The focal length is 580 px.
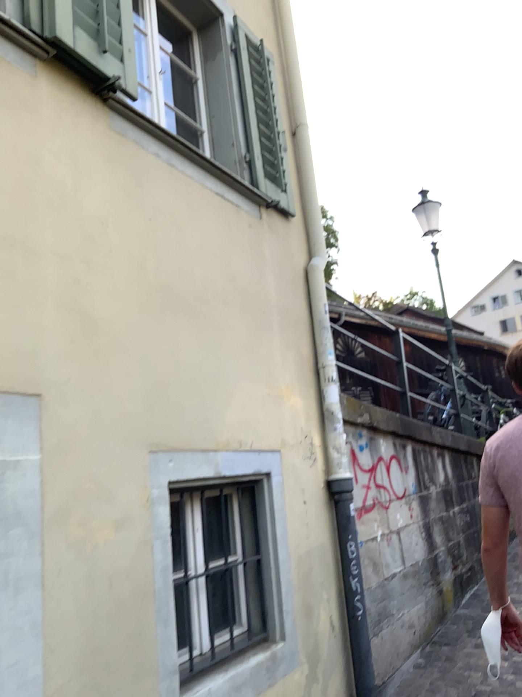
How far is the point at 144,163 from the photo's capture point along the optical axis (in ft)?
8.43

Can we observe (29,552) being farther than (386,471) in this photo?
No

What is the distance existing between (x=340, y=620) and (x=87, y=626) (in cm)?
183

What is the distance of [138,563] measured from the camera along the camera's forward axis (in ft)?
6.79

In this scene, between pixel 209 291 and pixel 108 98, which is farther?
pixel 209 291

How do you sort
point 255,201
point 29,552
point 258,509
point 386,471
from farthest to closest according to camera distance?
1. point 386,471
2. point 255,201
3. point 258,509
4. point 29,552

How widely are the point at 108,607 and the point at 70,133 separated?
66.8 inches

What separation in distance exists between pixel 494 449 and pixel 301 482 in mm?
1399

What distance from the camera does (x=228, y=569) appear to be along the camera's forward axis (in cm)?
278

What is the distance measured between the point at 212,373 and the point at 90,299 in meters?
0.76

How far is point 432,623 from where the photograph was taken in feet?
15.6

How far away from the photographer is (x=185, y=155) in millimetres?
2822

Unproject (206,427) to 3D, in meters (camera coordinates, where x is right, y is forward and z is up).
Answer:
(-0.25, 2.59, -0.36)

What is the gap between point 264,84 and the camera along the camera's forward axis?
3.73m

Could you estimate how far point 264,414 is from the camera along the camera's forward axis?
3023 millimetres

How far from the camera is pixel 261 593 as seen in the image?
2.88 m

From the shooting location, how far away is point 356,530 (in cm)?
355

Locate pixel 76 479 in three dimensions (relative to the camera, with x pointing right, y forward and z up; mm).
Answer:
(-606, 1903, -432)

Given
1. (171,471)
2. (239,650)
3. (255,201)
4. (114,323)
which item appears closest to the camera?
(114,323)

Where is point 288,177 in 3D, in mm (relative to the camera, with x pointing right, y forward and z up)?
(169, 3777, 1095)

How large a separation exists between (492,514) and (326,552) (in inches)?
55.2

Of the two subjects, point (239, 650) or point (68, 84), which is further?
point (239, 650)

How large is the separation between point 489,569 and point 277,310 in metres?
1.82
